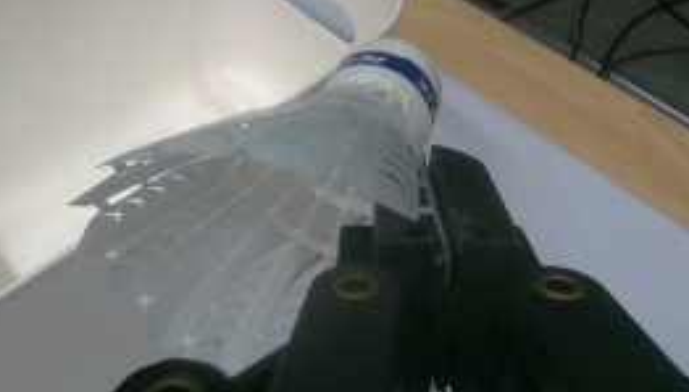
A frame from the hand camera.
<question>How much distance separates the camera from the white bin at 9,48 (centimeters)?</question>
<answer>It's roughly 30.9cm from the lens.</answer>
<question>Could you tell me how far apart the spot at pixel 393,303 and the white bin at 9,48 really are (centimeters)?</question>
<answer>Around 31.7cm.</answer>
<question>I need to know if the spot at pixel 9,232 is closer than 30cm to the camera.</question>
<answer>No.</answer>
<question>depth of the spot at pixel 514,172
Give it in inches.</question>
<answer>About 14.3in from the camera.</answer>
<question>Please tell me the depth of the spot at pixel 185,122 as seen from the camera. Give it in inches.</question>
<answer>Somewhere near 15.7in.</answer>
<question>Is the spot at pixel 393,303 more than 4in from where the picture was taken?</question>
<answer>No.</answer>
